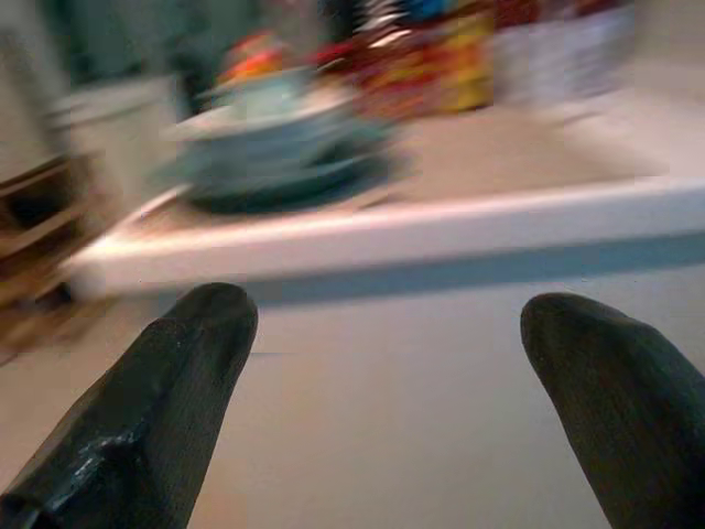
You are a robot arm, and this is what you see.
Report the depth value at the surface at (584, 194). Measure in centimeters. 31.3 cm.
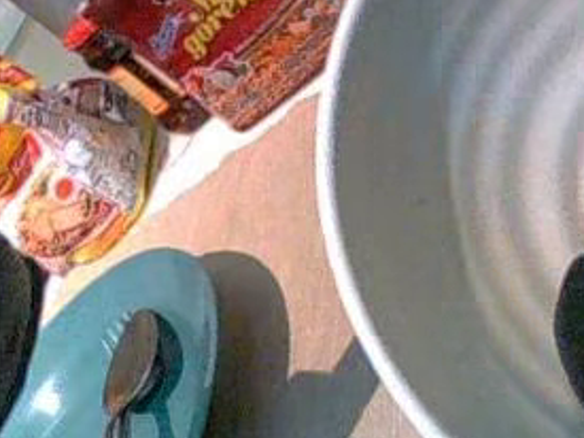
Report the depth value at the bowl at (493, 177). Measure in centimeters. 15.7 cm.
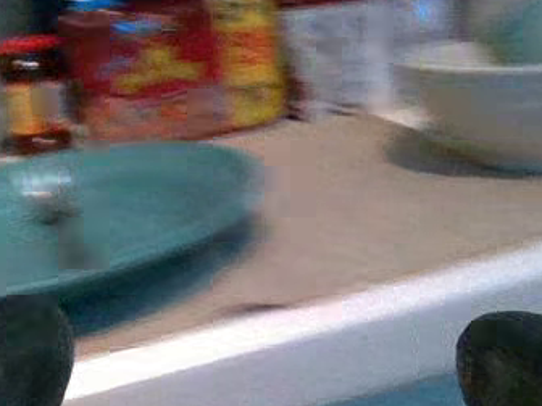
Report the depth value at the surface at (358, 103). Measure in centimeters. 60.9 cm.
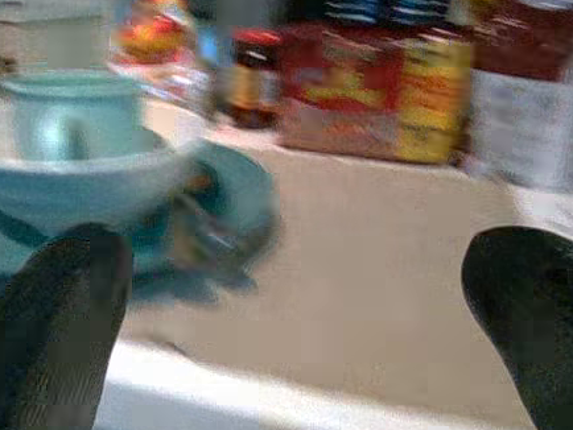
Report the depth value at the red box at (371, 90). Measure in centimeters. 51.6 cm.
